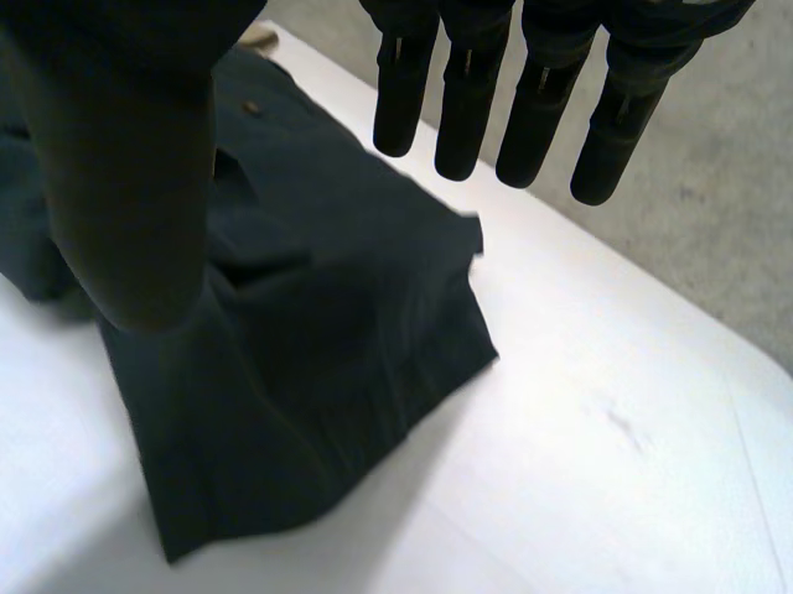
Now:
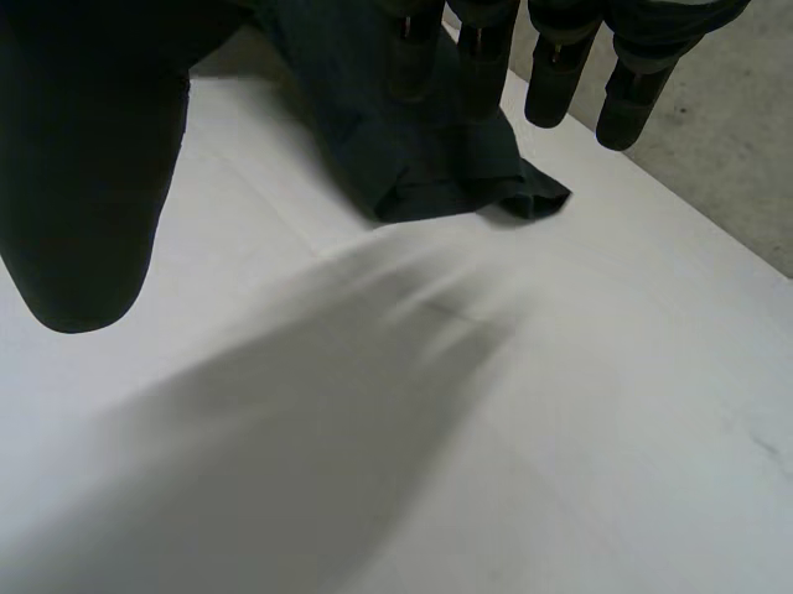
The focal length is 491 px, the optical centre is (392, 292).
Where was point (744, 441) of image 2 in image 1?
[600, 421]
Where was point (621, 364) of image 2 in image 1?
[488, 367]
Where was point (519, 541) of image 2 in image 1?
[391, 554]
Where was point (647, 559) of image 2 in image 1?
[514, 547]
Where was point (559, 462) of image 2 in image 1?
[429, 470]
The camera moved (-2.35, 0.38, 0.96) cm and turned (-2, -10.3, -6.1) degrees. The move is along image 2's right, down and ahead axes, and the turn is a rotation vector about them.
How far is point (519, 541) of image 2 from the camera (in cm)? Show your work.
In image 1: (391, 554)
Lens distortion: small
Without the rotation = (391, 554) rotated by (2, 10.3, 6.1) degrees = (452, 538)
Shift in x = 452 - 519 = -67 px
Pixels from centre = 452 - 392 = 60 px
Depth = (focal length * move right - pixels from centre * move ahead) / shift = (491 * (-2.35) - 60 * 0.96) / (-67) = (-1153.85 - 57.6) / (-67) = -1211.45 / (-67) = 18.1 cm
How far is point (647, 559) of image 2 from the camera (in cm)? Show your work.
In image 1: (514, 547)
Lens distortion: small
Without the rotation = (514, 547) rotated by (2, 10.3, 6.1) degrees = (581, 556)
Shift in x = 581 - 647 = -66 px
Pixels from centre = 581 - 392 = 189 px
Depth = (focal length * move right - pixels from centre * move ahead) / shift = (491 * (-2.35) - 189 * 0.96) / (-66) = (-1153.85 - 181.44) / (-66) = -1335.29 / (-66) = 20.2 cm
